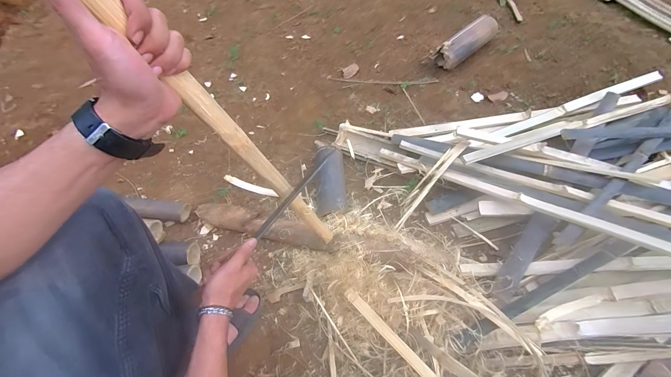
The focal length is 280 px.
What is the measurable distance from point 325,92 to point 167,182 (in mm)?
663

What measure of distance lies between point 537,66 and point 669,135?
1.717 ft

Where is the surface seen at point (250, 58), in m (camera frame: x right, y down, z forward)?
(-0.384, -0.584, 1.278)

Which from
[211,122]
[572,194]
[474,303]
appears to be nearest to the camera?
[211,122]

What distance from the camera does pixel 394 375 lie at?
23.44 inches

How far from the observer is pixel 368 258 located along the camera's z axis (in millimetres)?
731

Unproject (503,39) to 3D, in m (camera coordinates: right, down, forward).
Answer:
(0.753, -0.669, 1.277)

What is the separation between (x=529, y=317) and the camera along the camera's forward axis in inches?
25.92

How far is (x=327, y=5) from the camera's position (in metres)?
1.509

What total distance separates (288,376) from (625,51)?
1789 mm

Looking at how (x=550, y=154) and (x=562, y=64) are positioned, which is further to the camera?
(x=562, y=64)

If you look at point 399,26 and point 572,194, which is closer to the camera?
point 572,194

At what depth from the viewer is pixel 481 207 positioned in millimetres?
790

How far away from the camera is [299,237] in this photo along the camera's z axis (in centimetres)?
76.0

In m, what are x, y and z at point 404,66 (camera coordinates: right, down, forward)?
(0.300, -0.529, 1.231)

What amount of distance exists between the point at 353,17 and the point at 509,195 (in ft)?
3.932

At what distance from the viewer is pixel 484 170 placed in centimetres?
81.8

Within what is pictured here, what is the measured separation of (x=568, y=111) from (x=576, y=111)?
0.030 metres

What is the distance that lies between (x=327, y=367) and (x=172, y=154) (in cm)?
83.7

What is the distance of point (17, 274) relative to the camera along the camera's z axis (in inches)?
11.52

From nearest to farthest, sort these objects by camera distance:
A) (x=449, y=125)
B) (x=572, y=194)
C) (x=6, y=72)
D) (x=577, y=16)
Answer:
(x=572, y=194)
(x=449, y=125)
(x=6, y=72)
(x=577, y=16)

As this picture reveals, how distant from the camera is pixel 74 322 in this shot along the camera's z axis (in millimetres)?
321
